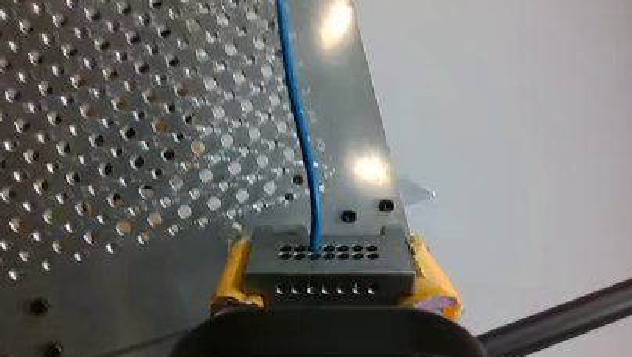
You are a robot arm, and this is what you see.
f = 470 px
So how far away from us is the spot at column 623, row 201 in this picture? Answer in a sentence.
From the viewpoint of this photo, the spot at column 623, row 201 is 42.0 cm away.
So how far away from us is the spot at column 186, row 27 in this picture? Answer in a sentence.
From the lens, the spot at column 186, row 27 is about 32.0 cm away.
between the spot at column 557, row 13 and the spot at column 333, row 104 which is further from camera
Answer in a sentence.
Ranking the spot at column 557, row 13 and the spot at column 333, row 104 by depth, the farther comes out as the spot at column 557, row 13.
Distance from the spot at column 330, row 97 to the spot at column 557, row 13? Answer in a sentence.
The 3D distance between the spot at column 557, row 13 and the spot at column 330, row 97 comes to 21.7 cm.
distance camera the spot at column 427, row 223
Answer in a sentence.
In camera coordinates, the spot at column 427, row 223 has a depth of 38.1 cm.
